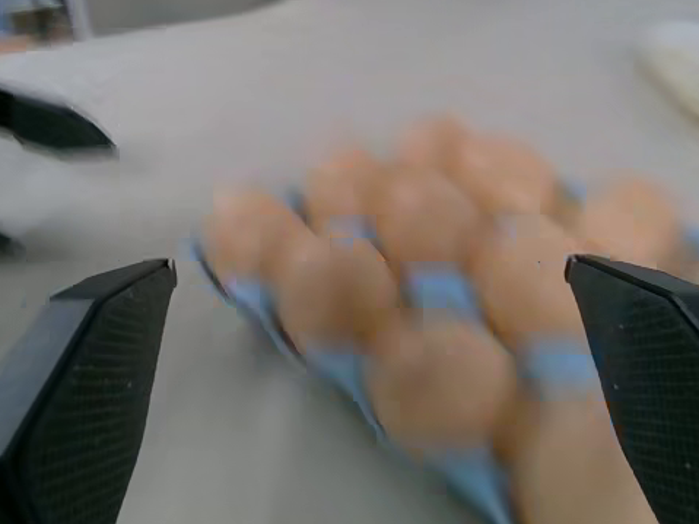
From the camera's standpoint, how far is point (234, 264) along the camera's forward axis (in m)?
0.210

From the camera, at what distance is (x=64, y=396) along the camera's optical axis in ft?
0.207

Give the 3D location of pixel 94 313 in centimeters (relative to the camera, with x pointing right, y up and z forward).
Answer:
(-3.2, -0.6, 7.2)

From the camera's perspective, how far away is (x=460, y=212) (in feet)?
0.696

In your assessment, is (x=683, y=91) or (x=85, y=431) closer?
(x=85, y=431)

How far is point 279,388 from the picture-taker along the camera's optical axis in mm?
203

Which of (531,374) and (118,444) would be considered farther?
(531,374)

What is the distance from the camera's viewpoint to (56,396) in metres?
0.061

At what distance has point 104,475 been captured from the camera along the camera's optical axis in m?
0.073

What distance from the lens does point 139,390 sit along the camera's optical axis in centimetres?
8.5

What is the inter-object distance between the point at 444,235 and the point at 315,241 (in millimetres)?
46

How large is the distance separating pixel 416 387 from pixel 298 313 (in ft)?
0.158

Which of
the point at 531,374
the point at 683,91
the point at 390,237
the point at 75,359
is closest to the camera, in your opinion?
the point at 75,359

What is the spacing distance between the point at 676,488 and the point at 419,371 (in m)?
0.088

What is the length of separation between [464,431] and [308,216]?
0.367 feet

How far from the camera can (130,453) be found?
81mm

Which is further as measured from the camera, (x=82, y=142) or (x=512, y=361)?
(x=82, y=142)

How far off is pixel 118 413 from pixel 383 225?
0.147 metres

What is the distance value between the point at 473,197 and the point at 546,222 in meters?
0.036

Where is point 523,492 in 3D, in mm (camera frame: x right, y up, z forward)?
(40, -54, 136)

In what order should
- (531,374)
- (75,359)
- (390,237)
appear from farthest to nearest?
(390,237) > (531,374) > (75,359)

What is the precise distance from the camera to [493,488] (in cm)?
14.2

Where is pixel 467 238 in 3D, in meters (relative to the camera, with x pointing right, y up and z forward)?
(0.042, 0.008, 0.206)
